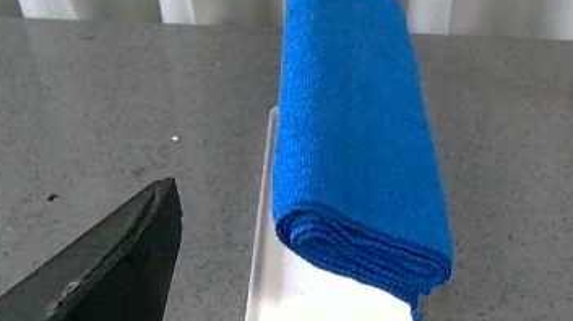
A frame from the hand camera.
| up-down alignment to the white tray near column 328, row 297, tool frame (centimeters; use signs: + is down) | 27 |
| sideways alignment to the white tray near column 328, row 297 (centimeters; use signs: + is left) | 4 |
| the towel near column 354, row 127 distance (gripper tips) (centimeters) | 26 |
| the white tray near column 328, row 297 distance to camera (centimeters) | 43 |
